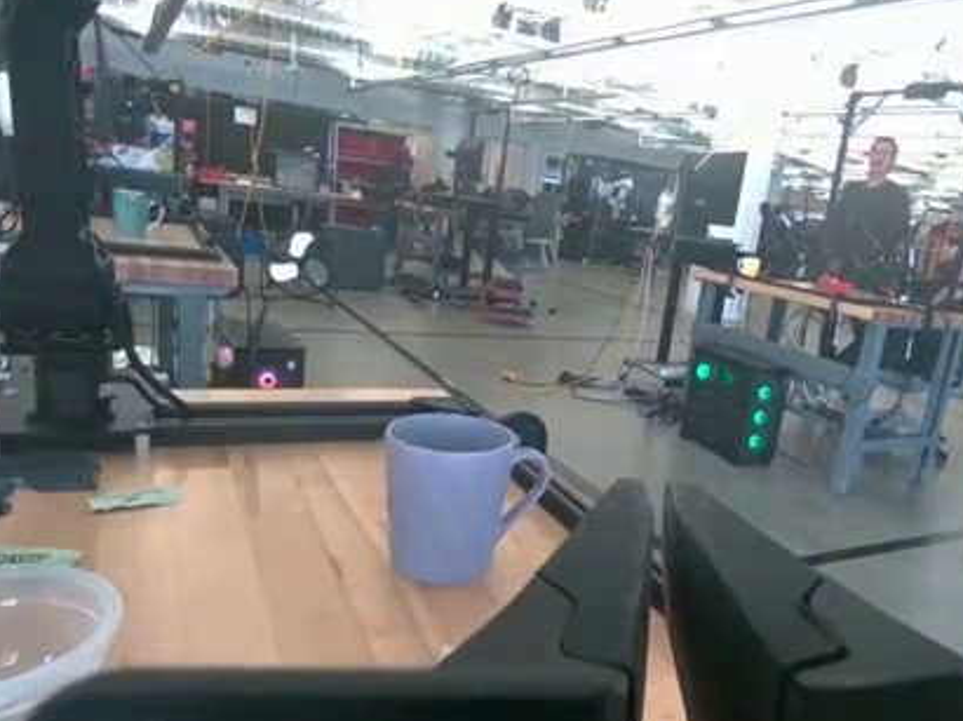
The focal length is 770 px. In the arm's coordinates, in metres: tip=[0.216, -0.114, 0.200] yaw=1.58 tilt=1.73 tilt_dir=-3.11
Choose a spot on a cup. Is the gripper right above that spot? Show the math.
Cup: at (433, 510)
Where the gripper would land: below the picture
Gap right in the picture ≈ -0.091 m
Gap up in the picture ≈ 0.375 m
Picture right, in the arm's axes = (cos(yaw), sin(yaw)) = (cos(1.58), sin(1.58)) = (-0.009, 1.000)
Picture up, in the arm's axes = (-sin(yaw), cos(yaw)) = (-1.000, -0.009)
Move = gap right × picture right + gap up × picture up = -0.091 × (-0.009, 1.000) + 0.375 × (-1.000, -0.009) = (-0.374, -0.094) m
New position = tip + move = (0.216, -0.114) + (-0.374, -0.094) = (-0.158, -0.208) m
Distance to move = √((-0.374)² + (-0.094)²) = 0.386 m
Lined up (within 0.02 m)? 0.386 ≥ 0.02, so no
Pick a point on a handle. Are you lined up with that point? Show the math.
Handle: at (527, 454)
Where the gripper would land: below the picture
Gap right in the picture ≈ -0.036 m
Gap up in the picture ≈ 0.428 m
Picture right, in the arm's axes = (cos(yaw), sin(yaw)) = (cos(1.58), sin(1.58)) = (-0.009, 1.000)
Picture up, in the arm's axes = (-sin(yaw), cos(yaw)) = (-1.000, -0.009)
Move = gap right × picture right + gap up × picture up = -0.036 × (-0.009, 1.000) + 0.428 × (-1.000, -0.009) = (-0.428, -0.040) m
New position = tip + move = (0.216, -0.114) + (-0.428, -0.040) = (-0.212, -0.154) m
Distance to move = √((-0.428)² + (-0.040)²) = 0.430 m
Lined up (within 0.02 m)? 0.430 ≥ 0.02, so no
